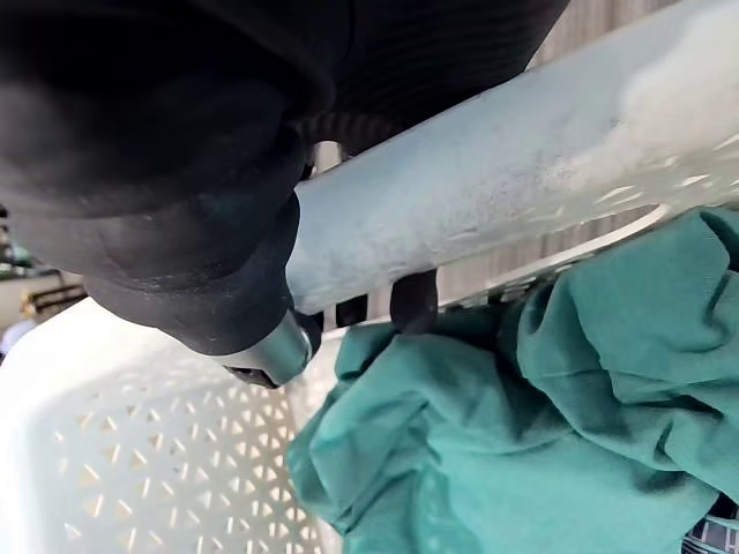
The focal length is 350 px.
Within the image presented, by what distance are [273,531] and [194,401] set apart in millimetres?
100

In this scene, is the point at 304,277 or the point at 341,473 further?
the point at 341,473

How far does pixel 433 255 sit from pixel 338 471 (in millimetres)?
128

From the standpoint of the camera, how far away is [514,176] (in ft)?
0.26

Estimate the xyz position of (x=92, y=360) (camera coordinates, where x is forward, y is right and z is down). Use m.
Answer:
(0.120, -0.092, 0.024)

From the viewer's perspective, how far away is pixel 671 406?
0.11 meters

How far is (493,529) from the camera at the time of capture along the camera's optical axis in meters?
0.16

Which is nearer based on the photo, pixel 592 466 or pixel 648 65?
pixel 648 65

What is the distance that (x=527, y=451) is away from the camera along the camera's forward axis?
0.14 m

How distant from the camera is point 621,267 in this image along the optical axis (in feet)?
0.35

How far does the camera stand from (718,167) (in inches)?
3.29

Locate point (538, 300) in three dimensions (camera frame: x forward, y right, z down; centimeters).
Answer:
(13.1, 6.7, 0.4)

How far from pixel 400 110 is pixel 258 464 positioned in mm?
215

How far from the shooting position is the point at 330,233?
0.296ft

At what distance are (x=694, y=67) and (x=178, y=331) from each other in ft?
0.36

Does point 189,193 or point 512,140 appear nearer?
point 189,193

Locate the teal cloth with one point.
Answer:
[554,404]

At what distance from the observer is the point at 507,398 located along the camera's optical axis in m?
0.14
